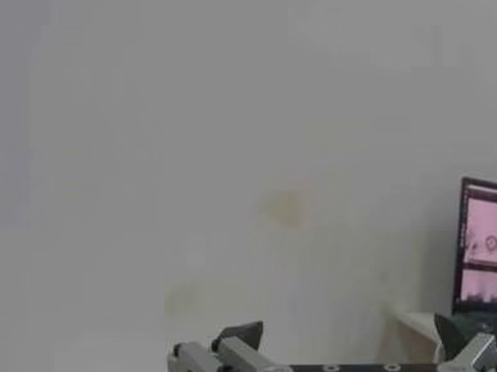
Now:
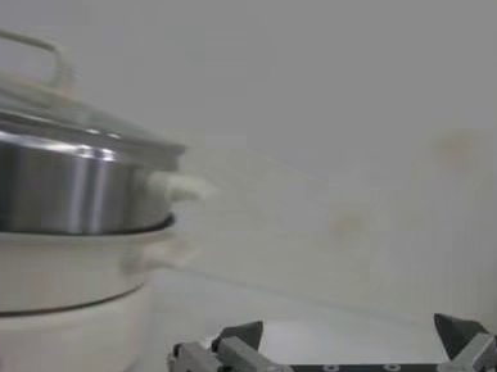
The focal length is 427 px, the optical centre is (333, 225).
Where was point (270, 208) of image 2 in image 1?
[94, 294]
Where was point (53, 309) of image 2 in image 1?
out of view
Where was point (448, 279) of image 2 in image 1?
[297, 333]
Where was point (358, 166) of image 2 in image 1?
[187, 236]
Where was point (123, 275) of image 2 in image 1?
out of view
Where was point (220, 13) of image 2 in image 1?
[5, 94]
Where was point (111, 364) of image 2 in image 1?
out of view
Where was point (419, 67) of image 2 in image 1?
[235, 133]
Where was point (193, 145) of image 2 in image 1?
out of view
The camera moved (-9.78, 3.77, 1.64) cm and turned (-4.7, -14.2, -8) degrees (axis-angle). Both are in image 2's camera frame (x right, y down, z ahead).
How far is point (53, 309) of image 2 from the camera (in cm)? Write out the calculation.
In image 1: out of view, so can't triangulate
Depth ≈ 30.0 cm
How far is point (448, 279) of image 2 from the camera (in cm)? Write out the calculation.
In image 1: (297, 333)
Lens distortion: small
Corrected for the turn = (297, 333) rotated by (4.7, 14.2, 8) degrees = (391, 298)
Shift in x = 391 − 448 = -57 px
Pixels from centre = 391 − 333 = 58 px
Depth = (focal length × move right − pixels from centre × move ahead) ÷ shift = (427 × (-9.78) − 58 × 1.64) ÷ (-57) = (-4176.06 − 95.12) ÷ (-57) = -4271.18 ÷ (-57) = 74.9 cm
